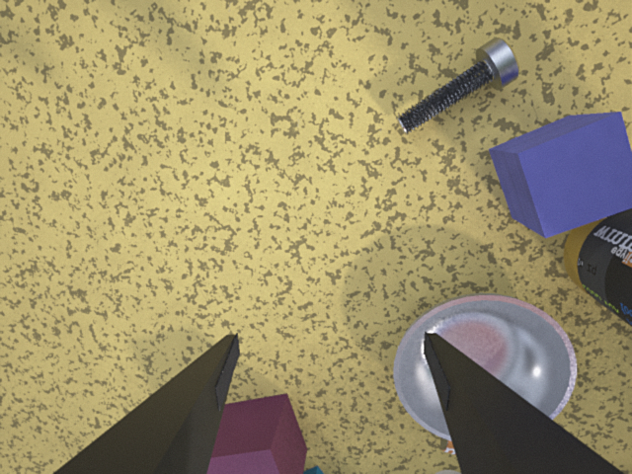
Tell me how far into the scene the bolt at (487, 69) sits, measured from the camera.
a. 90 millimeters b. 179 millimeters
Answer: b
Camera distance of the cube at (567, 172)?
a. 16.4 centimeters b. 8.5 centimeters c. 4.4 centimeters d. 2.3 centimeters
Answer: a
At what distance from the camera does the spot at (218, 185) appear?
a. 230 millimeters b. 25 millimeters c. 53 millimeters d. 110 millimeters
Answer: a
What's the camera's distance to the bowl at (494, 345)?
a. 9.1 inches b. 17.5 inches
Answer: a
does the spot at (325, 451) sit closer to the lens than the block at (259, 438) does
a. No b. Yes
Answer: a
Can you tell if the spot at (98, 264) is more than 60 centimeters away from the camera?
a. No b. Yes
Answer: a
